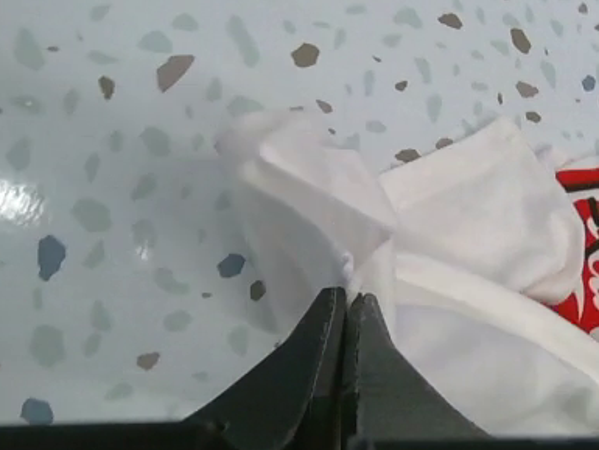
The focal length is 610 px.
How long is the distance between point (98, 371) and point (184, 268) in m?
0.064

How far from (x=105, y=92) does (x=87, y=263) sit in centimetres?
8.9

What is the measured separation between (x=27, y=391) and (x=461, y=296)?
0.733ft

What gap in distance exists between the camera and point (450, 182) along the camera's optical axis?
384mm

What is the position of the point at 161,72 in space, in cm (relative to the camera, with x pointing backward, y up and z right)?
(-34.0, 8.3, -7.4)

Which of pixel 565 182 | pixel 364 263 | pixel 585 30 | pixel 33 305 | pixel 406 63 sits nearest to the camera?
pixel 364 263

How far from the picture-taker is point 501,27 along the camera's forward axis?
424 millimetres

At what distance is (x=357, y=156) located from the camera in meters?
0.359

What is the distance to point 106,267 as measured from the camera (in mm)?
320

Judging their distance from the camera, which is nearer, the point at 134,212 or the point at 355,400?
the point at 355,400

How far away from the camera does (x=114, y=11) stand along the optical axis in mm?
335

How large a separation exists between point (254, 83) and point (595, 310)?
11.04 inches

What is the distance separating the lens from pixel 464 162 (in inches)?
15.42

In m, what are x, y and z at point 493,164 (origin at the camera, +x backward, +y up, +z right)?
(-0.397, 0.041, 0.132)

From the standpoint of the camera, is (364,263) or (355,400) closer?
(355,400)

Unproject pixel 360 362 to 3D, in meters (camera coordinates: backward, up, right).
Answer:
(-0.098, -0.022, 0.010)

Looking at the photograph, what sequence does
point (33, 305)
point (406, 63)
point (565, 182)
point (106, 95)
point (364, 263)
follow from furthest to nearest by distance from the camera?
point (565, 182), point (406, 63), point (106, 95), point (33, 305), point (364, 263)

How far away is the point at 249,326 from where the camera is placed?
340mm

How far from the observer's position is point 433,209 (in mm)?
375

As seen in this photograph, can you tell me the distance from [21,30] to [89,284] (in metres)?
0.132

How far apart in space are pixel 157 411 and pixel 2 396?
0.229ft

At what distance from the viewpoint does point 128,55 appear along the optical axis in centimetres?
33.5

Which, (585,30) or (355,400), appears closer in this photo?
(355,400)
